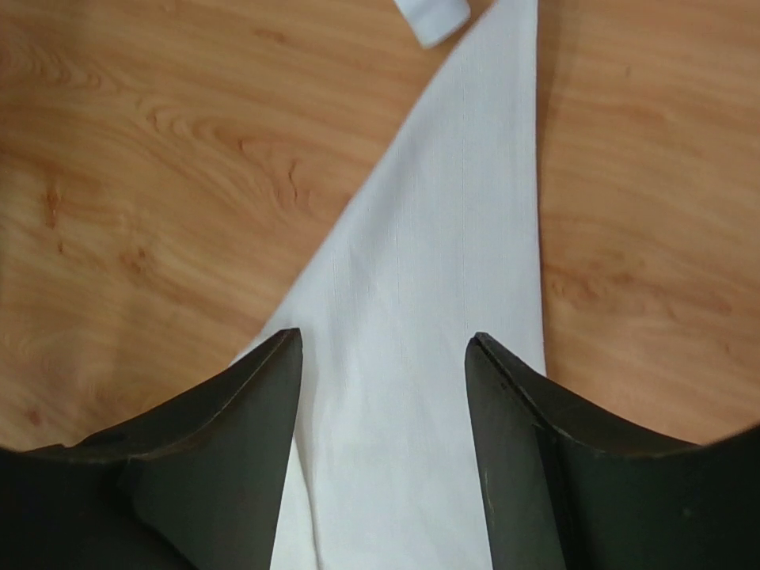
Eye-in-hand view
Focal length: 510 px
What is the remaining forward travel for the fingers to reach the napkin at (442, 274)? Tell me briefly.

The approach-axis offset between the TCP and the napkin at (442, 274) is 4 inches.

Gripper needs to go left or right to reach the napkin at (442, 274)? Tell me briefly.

To center on the napkin at (442, 274), the arm must translate right.

